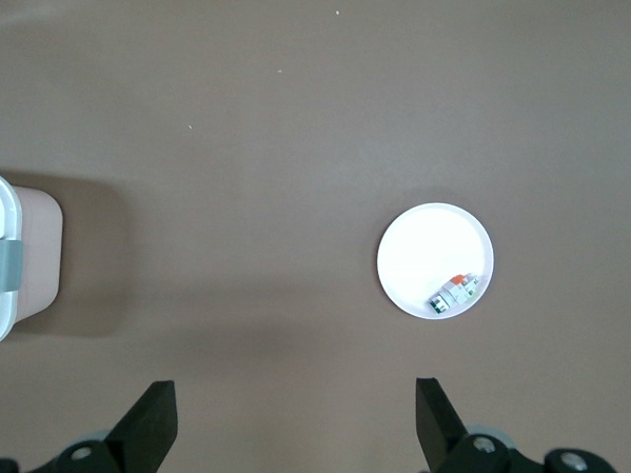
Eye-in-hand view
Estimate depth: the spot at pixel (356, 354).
About 66.7 cm from the camera.
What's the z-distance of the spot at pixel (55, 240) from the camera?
It's about 63.2 cm away.
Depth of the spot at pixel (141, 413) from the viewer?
Close to 12.5 cm.
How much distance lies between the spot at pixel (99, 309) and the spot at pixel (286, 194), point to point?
They're about 36.1 cm apart.
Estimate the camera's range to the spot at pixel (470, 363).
Depth: 66.4 cm.
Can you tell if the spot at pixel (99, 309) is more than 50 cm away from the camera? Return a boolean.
true
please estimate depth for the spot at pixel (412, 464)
The camera is 67.5 cm from the spot at pixel (412, 464).
